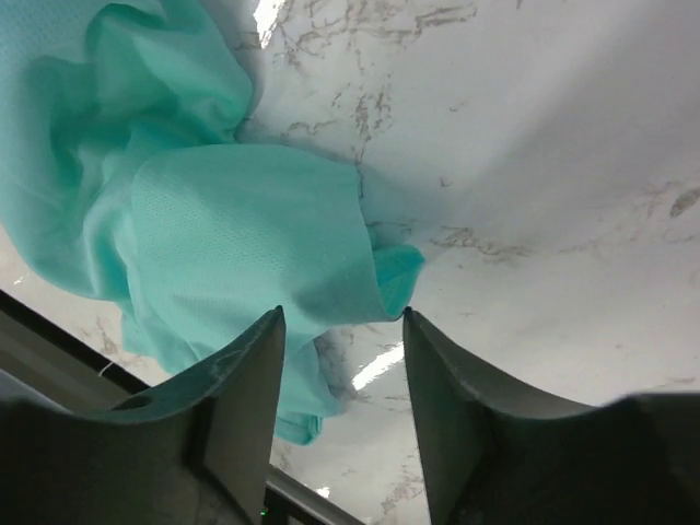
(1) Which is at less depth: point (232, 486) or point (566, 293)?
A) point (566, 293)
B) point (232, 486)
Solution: B
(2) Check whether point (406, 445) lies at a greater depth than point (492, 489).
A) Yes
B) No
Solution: A
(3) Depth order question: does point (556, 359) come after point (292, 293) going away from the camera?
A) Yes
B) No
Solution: A
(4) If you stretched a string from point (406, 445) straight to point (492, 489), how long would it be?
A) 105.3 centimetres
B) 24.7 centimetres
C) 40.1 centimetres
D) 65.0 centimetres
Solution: B
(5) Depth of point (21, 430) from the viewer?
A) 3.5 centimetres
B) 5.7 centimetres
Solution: A
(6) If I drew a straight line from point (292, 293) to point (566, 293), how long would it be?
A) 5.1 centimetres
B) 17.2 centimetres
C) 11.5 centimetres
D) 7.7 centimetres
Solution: C
